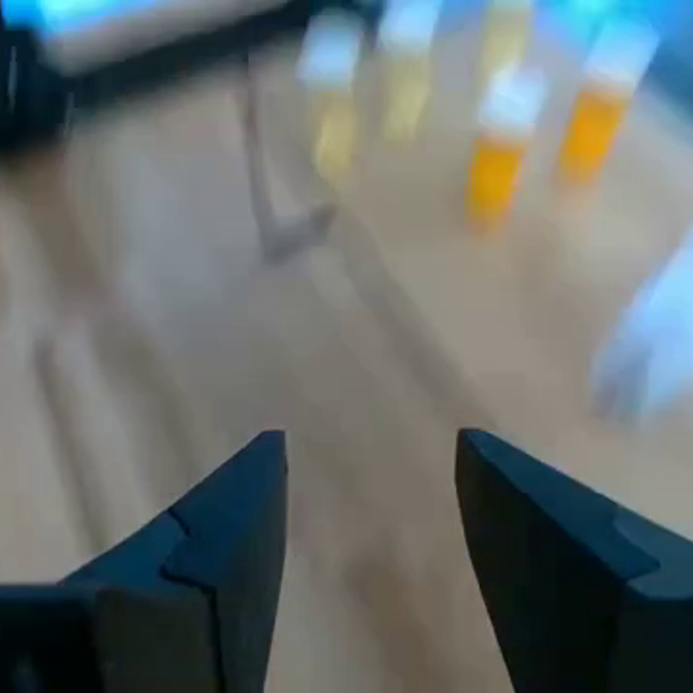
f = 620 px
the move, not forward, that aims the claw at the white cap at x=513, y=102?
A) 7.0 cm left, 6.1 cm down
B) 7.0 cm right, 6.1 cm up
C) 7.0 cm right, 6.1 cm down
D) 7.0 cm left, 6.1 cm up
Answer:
B
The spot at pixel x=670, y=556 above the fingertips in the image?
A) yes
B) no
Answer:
B
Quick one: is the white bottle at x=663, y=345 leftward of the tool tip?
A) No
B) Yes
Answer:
A
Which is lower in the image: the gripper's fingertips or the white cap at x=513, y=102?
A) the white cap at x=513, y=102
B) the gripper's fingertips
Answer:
B
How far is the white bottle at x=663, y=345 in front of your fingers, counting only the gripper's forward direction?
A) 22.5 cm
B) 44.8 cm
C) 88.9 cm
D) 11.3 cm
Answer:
D
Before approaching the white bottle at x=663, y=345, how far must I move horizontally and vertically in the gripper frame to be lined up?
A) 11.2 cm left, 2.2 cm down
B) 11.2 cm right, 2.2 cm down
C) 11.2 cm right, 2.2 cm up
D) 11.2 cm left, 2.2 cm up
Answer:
B
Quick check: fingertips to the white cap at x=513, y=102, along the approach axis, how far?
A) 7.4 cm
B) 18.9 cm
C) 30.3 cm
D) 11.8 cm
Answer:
B
